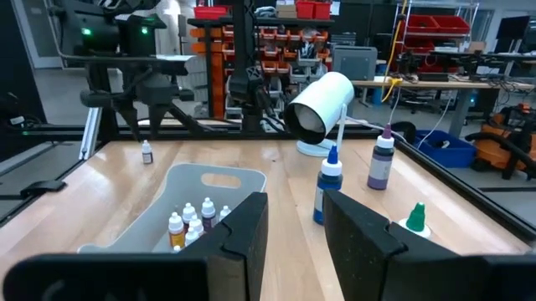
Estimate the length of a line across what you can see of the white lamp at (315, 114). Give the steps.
True size ≈ 17.7 cm
Opposite edges: (306, 153), (326, 73)
Apparent size = √((326 − 306)² + (153 − 73)²) = 82 px
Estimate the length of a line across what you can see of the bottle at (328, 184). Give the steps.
True size ≈ 3.1 cm
Opposite edges: (316, 183), (341, 186)
Apparent size = √((341 − 316)² + (186 − 183)²) = 25 px
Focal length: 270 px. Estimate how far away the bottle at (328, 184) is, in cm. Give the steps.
Distance = focal length × true size ÷ apparent size = 270 × 3.1 ÷ 25 = 33.5 cm
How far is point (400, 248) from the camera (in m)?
0.06
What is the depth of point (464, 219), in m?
0.39
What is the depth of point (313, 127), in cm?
57.0
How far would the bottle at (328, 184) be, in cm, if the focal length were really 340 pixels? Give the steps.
Distance = focal length × true size ÷ apparent size = 340 × 3.1 ÷ 25 = 42.2 cm
